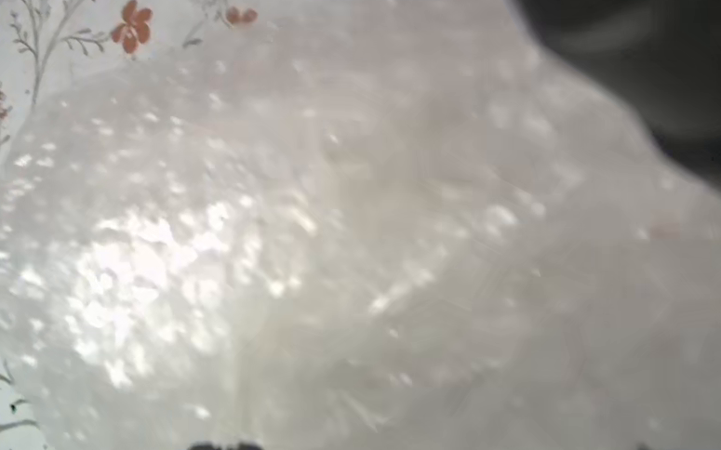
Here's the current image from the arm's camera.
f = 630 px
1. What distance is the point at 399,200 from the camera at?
106 mm
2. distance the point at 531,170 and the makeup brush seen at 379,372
I can't spot any makeup brush.
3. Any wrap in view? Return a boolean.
True
